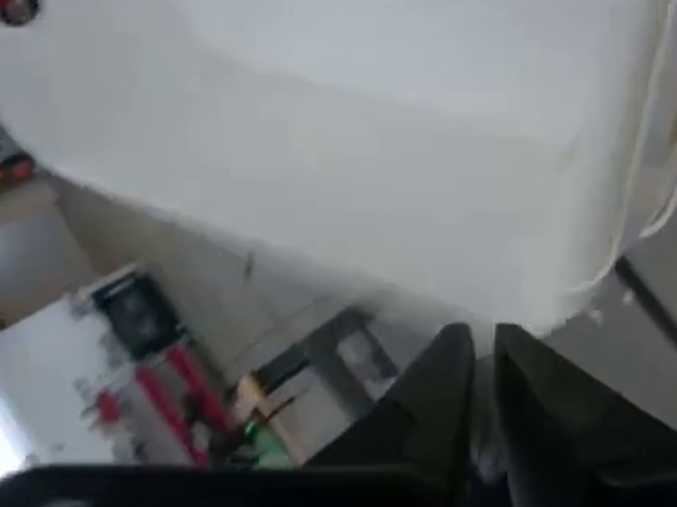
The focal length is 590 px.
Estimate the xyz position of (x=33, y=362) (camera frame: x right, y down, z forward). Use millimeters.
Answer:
(-1824, 661, 3940)

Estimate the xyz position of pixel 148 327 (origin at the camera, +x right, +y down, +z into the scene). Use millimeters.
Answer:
(-1217, 484, 4130)

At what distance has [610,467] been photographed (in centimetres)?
5.5

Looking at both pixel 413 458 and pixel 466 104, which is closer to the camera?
pixel 413 458

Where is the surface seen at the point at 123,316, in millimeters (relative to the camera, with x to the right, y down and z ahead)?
(-1367, 407, 4106)

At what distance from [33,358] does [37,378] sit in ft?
0.409

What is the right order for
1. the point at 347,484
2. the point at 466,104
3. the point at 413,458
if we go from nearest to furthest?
the point at 347,484 → the point at 413,458 → the point at 466,104

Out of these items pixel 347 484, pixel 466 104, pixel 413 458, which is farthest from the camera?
pixel 466 104

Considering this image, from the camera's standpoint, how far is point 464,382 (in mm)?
77

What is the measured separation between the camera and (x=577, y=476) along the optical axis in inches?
2.42

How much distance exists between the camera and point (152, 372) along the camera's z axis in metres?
3.936

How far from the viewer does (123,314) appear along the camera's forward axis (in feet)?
13.485

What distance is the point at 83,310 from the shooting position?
4.058 meters

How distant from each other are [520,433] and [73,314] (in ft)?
14.153

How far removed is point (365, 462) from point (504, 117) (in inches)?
6.49

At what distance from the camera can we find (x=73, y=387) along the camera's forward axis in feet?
12.986

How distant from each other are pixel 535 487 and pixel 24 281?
14.744 ft

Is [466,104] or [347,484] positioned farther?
[466,104]

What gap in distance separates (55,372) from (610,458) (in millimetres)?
4323

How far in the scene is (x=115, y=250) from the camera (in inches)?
165.60

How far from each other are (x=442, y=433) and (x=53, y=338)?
433.3cm

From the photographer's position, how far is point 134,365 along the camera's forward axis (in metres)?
4.037
